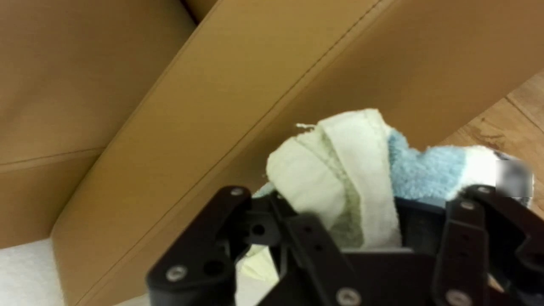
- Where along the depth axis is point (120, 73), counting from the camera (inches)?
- 14.6 in.
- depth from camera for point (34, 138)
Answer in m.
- 0.268 m.
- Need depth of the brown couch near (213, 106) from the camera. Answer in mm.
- 216 mm.
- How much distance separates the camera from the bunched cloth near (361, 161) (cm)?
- 12.4 cm.
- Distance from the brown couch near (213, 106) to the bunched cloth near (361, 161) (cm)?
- 12.5 cm.
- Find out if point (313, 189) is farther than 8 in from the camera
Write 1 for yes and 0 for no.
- 0
